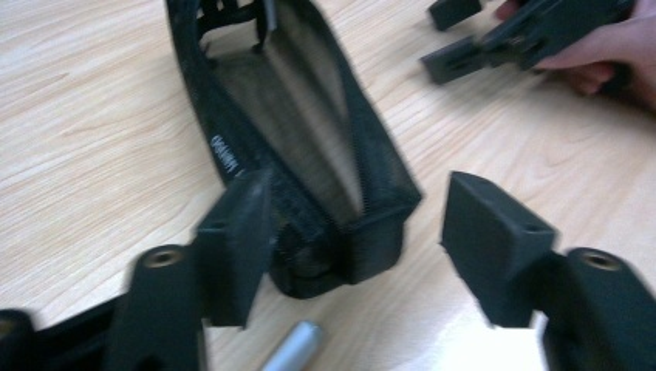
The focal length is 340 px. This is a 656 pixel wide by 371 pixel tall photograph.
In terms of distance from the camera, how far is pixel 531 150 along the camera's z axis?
0.225 metres

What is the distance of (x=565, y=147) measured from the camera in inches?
8.97

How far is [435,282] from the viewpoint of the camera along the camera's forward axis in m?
0.173

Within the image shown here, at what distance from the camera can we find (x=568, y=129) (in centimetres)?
23.8

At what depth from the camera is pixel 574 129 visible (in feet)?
0.781

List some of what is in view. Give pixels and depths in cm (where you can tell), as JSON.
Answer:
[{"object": "small silver cylinder", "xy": [291, 348], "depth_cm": 14.2}, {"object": "long black mesh pouch", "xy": [310, 139]}]

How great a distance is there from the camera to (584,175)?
0.216m

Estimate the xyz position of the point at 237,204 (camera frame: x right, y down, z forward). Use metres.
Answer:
(-0.022, 0.005, 0.081)

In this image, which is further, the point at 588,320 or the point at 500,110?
the point at 500,110

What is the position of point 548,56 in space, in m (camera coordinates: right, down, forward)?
(0.135, -0.079, 0.204)

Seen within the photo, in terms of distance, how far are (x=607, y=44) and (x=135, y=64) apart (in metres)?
0.319

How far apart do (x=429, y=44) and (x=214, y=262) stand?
0.908 feet

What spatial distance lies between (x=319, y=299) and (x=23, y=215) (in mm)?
168

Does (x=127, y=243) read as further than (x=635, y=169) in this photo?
No

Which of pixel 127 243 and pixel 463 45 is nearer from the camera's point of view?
pixel 127 243

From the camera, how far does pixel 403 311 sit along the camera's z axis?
0.165m

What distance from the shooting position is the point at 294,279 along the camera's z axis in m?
0.127

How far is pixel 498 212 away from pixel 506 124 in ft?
0.619
